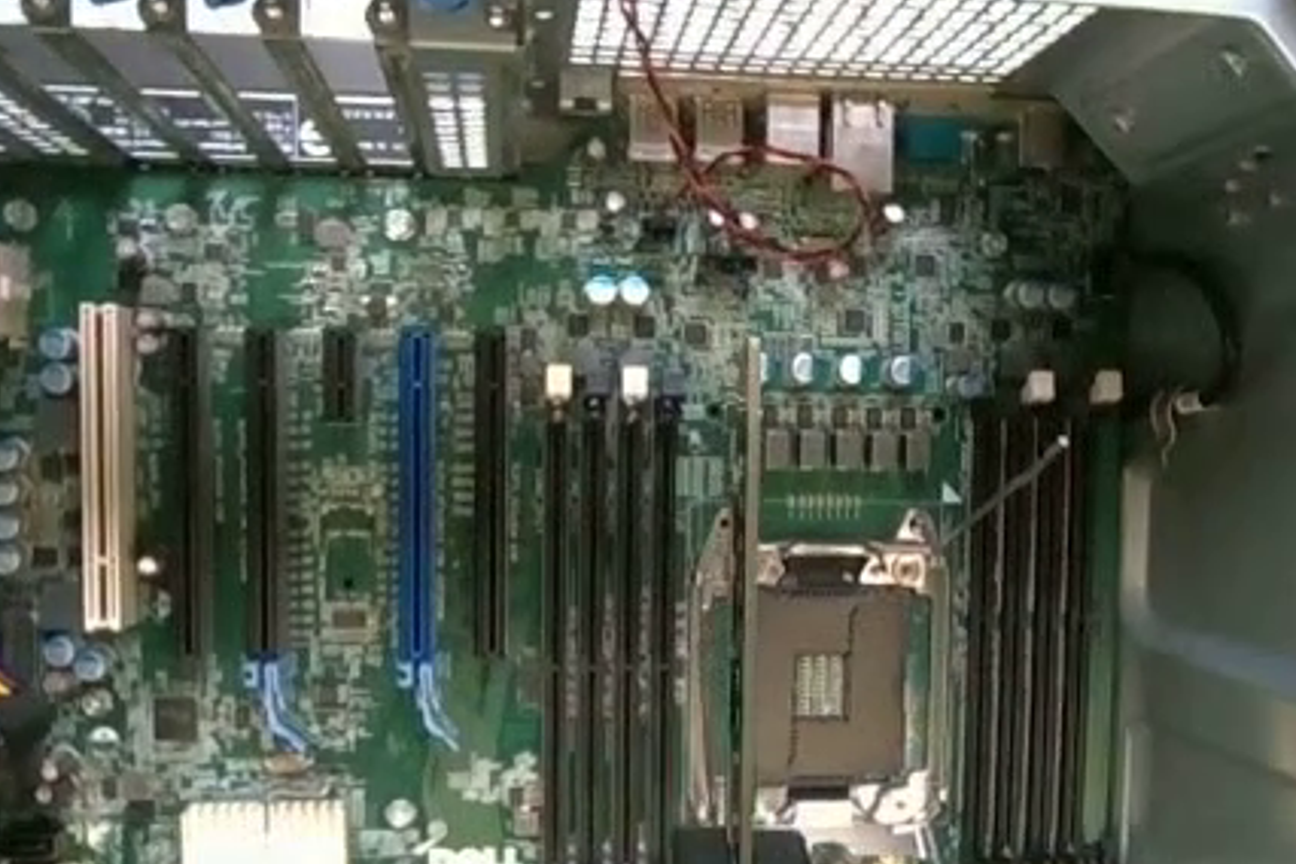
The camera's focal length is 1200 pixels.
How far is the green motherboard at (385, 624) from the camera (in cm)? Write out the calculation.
Real span ≈ 27.1 cm
Endpoints: (5, 640), (975, 600)
Span in the image = √((975 - 5)² + (640 - 600)²) = 971 px
Distance from the camera = focal length · real span / span in the image = 1200 · 27.1 / 971 = 33.5 cm
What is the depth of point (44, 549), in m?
0.325
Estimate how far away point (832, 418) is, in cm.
34.7
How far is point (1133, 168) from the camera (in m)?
0.313
